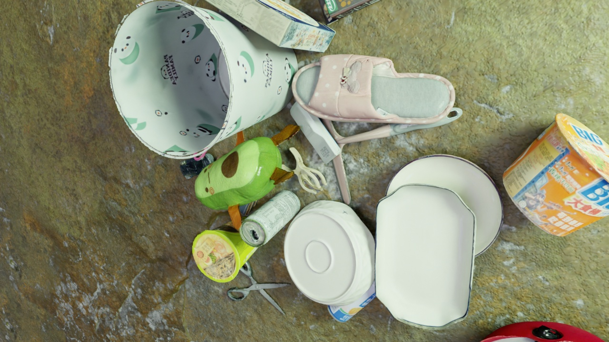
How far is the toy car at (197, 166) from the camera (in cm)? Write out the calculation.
Edge pixels: (181, 172), (213, 156)
True size ≈ 7.8 cm
Apparent size = sqrt((213 - 181)^2 + (172 - 156)^2) = 36 px
Focal length ≈ 440 px
Distance from the camera = focal length * true size / apparent size = 440 * 7.8 / 36 = 95.3 cm
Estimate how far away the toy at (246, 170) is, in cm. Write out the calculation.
Edge pixels: (211, 208), (296, 125)
True size ≈ 22.0 cm
Apparent size = sqrt((296 - 211)^2 + (208 - 125)^2) = 119 px
Distance from the camera = focal length * true size / apparent size = 440 * 22.0 / 119 = 81.3 cm
